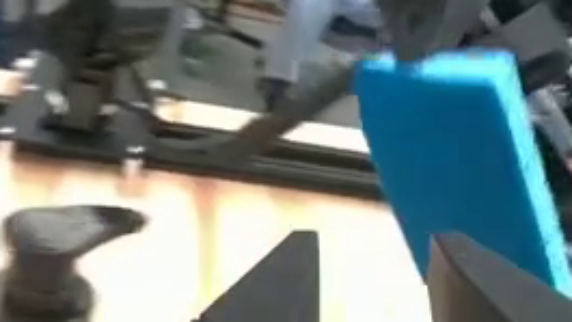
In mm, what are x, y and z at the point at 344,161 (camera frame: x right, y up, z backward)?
(60, 0, -714)

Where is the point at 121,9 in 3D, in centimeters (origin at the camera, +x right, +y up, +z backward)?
(-13.1, 12.2, -56.5)

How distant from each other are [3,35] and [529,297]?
2.751 metres

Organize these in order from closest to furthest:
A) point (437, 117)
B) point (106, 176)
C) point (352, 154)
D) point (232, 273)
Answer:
point (437, 117)
point (232, 273)
point (106, 176)
point (352, 154)

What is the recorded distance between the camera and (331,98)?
0.634 meters

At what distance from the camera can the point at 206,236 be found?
1.835ft

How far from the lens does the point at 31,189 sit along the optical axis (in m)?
0.565

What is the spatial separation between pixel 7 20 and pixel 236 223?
94.06 inches

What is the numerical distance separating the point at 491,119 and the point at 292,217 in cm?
42.1

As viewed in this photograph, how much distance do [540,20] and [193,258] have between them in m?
0.325

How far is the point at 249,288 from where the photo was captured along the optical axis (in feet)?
0.274

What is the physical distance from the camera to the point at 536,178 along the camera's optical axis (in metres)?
0.215

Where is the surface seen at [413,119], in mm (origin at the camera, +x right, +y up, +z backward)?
(41, 13, -225)

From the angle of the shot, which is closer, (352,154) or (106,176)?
(106,176)

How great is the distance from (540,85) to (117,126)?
431mm

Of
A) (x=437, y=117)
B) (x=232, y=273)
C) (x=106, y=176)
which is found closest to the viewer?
(x=437, y=117)

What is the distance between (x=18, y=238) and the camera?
178 millimetres

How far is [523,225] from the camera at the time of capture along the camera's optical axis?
0.221 m

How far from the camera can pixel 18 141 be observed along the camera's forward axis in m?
0.596

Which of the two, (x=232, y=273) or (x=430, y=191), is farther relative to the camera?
(x=232, y=273)

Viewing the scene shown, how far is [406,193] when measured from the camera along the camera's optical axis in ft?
0.798

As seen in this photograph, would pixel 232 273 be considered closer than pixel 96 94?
Yes
